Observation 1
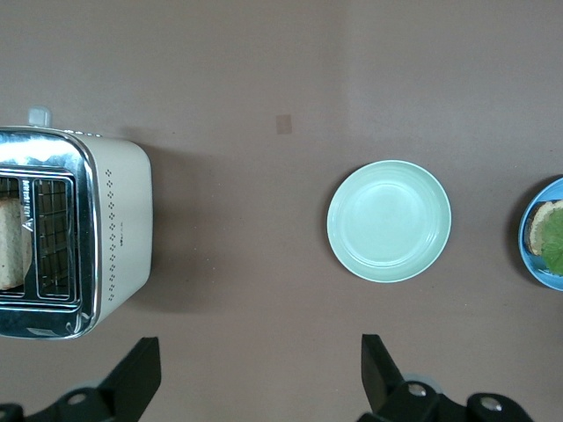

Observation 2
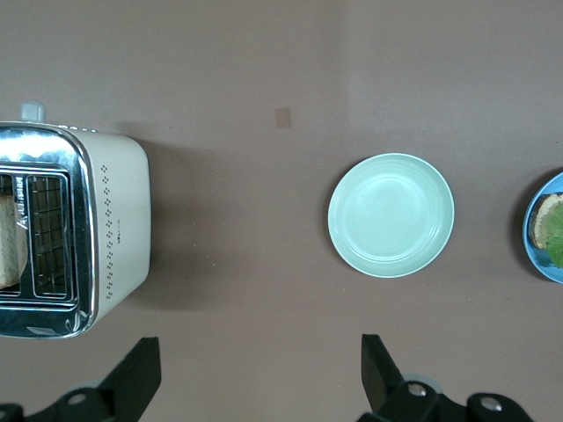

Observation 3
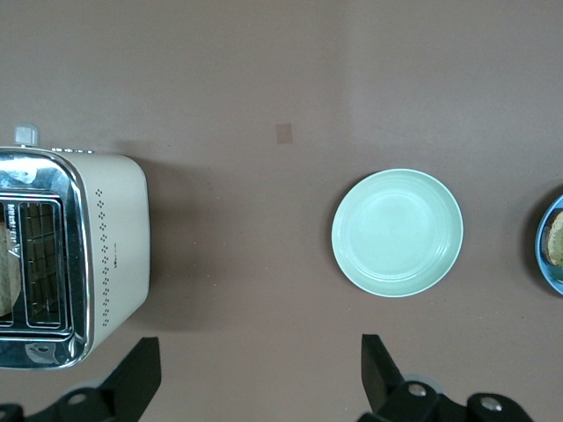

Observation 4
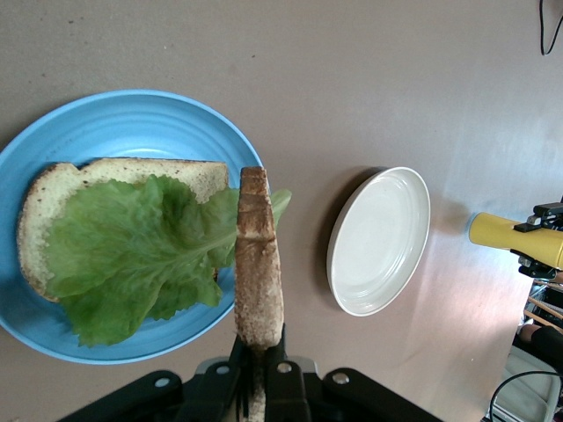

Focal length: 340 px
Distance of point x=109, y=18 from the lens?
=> around 21.5 centimeters
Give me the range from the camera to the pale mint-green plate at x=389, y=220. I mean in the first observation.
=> around 56.0 centimeters
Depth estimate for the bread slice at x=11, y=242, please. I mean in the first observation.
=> around 38.8 centimeters
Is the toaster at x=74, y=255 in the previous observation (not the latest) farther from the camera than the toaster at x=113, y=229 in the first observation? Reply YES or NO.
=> NO
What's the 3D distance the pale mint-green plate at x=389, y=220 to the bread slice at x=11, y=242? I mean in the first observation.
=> around 51.6 centimeters
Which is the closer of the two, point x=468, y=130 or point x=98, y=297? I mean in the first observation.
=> point x=98, y=297
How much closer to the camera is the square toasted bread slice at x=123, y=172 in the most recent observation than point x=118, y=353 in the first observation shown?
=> 37.4 centimeters
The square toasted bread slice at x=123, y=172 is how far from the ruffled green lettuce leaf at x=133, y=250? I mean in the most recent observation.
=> around 5.3 centimeters
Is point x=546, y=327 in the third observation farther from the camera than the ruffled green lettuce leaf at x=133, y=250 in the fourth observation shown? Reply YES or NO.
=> YES
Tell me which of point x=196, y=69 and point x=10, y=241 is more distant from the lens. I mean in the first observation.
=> point x=196, y=69
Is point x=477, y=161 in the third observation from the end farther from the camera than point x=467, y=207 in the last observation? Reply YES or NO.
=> NO
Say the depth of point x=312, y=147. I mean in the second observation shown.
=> around 54.0 centimeters
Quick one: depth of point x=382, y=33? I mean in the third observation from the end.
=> around 51.2 centimeters
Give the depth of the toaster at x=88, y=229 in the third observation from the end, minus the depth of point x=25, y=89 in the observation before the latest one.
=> -13.6 centimeters
